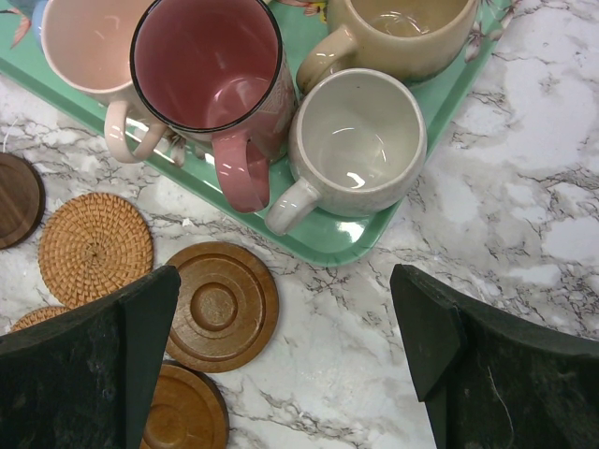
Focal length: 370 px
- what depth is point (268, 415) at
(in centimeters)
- 30.9 centimeters.
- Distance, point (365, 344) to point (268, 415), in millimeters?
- 102 millimeters.
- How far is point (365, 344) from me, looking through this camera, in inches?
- 12.0 inches.
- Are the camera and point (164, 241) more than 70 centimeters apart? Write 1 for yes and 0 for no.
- 0
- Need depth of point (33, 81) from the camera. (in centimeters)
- 33.6 centimeters.
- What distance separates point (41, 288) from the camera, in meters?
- 0.332 meters.
